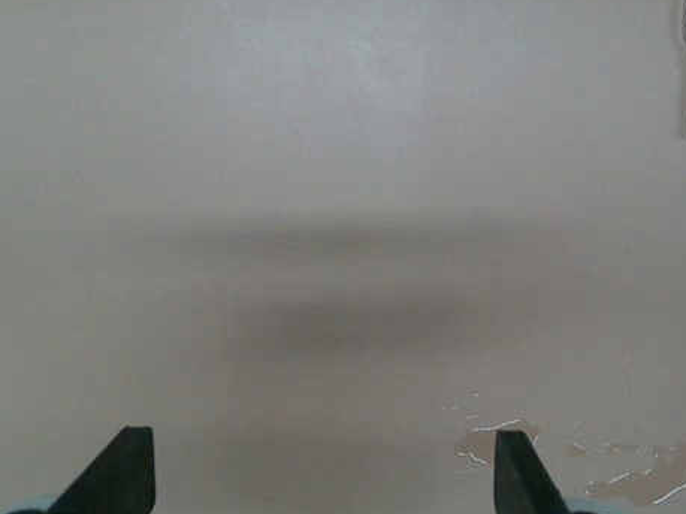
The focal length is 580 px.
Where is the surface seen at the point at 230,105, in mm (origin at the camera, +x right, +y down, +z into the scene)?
(-101, -137, 518)

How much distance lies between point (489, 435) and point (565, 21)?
15.83 inches

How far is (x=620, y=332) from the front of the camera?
1.837 ft

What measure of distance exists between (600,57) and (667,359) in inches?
11.88

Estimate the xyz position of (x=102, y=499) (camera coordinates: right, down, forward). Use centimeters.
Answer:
(-5.0, 5.1, 12.5)

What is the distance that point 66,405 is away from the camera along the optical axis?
58.9 centimetres

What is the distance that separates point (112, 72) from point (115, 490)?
0.47 m

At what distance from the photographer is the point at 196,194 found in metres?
0.54

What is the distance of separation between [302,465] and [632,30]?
20.48 inches

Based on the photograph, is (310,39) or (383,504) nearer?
(310,39)

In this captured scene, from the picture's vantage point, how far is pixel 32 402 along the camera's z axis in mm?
589

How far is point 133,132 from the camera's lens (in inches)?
20.69

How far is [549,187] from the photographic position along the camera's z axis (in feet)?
1.74

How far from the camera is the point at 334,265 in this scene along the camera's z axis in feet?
1.81

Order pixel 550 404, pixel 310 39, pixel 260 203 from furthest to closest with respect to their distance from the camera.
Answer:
pixel 550 404 → pixel 260 203 → pixel 310 39

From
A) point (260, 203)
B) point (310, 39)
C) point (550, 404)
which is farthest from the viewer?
point (550, 404)

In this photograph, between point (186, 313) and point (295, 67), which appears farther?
point (186, 313)

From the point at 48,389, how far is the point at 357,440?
31.0 cm

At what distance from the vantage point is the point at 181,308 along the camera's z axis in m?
0.56

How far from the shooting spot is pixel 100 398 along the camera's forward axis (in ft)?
1.92

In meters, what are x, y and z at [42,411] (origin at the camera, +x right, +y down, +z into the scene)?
(-0.298, 0.153, 0.591)

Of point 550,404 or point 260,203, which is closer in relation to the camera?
point 260,203

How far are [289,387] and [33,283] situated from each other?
264 mm
